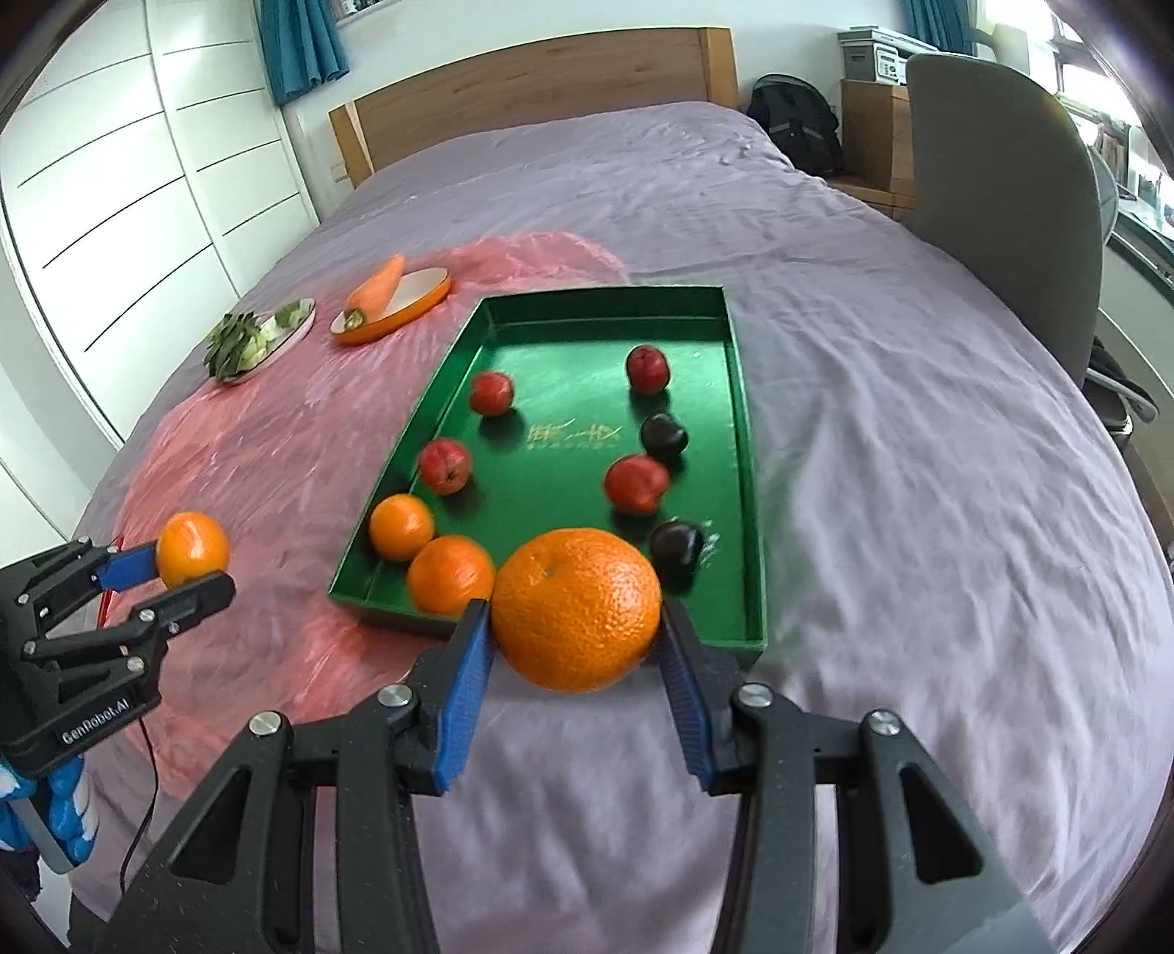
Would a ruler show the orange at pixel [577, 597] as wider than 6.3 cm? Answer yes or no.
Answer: No.
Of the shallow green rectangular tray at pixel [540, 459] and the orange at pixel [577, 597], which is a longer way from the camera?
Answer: The shallow green rectangular tray.
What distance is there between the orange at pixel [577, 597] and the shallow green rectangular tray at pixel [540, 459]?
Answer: 19.1 cm.
